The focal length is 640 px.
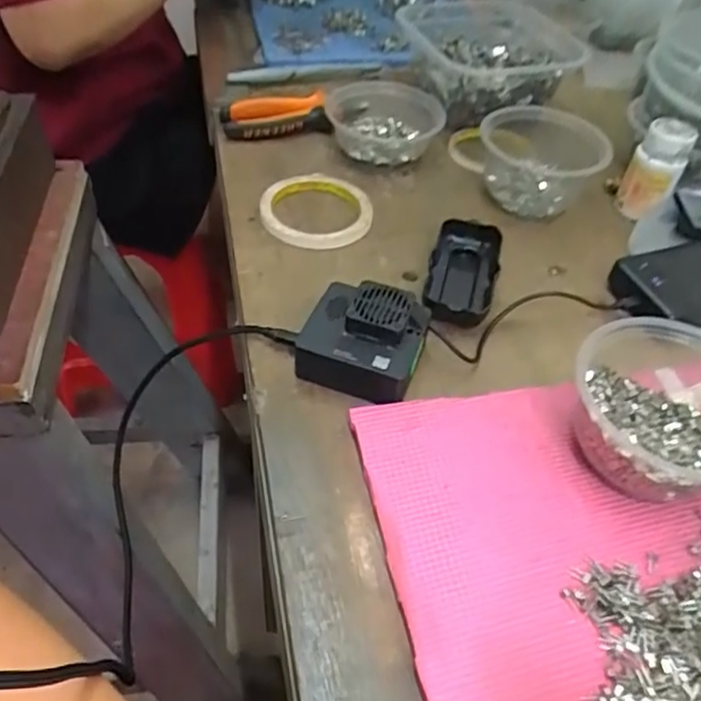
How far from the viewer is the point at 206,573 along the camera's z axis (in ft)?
2.946

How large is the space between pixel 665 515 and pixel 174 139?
717 mm

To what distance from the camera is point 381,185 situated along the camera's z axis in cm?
60.3

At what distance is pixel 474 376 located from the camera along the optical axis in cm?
45.4

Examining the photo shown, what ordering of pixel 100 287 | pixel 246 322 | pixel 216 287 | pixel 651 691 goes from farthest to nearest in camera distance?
pixel 216 287
pixel 100 287
pixel 246 322
pixel 651 691

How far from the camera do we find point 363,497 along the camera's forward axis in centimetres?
38.3

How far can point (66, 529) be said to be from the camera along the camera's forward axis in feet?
1.962

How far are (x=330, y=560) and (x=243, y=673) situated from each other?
66.4 centimetres

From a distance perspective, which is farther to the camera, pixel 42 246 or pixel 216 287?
pixel 216 287

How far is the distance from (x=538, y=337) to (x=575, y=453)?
116mm

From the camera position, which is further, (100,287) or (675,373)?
(100,287)

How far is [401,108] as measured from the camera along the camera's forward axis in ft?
2.116

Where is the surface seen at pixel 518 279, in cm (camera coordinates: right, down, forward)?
(13.4, -5.6, 51.0)

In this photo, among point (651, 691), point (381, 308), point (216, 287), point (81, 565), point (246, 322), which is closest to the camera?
point (651, 691)

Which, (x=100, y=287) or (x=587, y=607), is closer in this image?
(x=587, y=607)

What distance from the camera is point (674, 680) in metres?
0.309

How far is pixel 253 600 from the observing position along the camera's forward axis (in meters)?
1.153

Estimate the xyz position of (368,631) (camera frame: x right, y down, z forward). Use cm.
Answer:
(0.9, 14.7, 33.4)

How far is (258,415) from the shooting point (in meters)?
0.415

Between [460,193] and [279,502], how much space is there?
0.324m

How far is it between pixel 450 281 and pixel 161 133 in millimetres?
494

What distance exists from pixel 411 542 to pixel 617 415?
5.89 inches

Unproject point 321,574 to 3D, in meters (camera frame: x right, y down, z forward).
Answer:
(-0.016, 0.123, 0.350)
